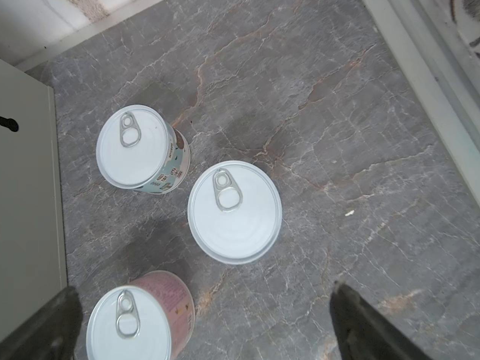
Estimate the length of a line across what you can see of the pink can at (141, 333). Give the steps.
Actual size ≈ 7.6 cm
Opposite edges: (97, 303), (176, 357)
Size in the image = √((176 − 97)² + (357 − 303)²) = 96 px
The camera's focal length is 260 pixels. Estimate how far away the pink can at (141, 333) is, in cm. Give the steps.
Depth = focal length × actual size / size in the image = 260 × 7.6 / 96 = 20.6 cm
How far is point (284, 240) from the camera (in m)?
0.246
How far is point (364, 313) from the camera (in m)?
0.076
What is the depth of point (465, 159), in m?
0.234
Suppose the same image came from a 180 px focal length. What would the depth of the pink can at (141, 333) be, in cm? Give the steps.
Depth = focal length × actual size / size in the image = 180 × 7.6 / 96 = 14.2 cm
